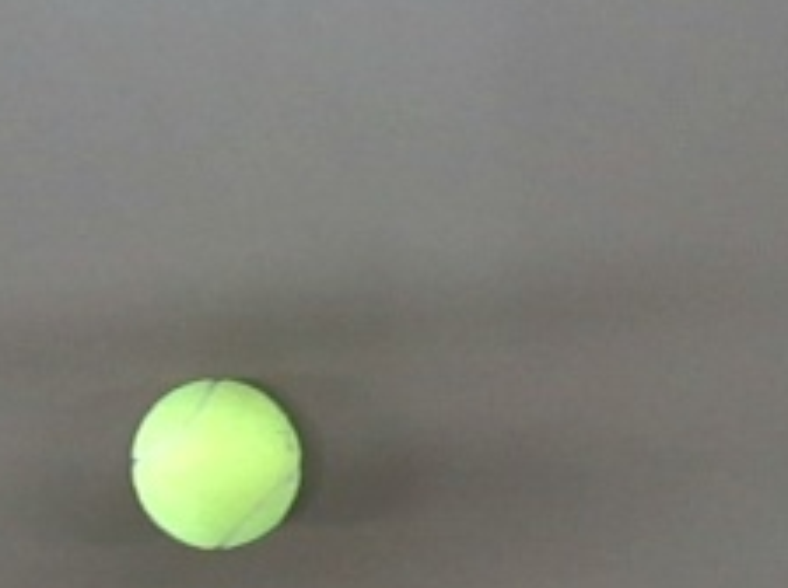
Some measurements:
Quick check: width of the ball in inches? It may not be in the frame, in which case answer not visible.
2.6
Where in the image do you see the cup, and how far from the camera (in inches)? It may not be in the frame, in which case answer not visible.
not visible
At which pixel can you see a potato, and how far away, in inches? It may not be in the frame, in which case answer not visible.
not visible
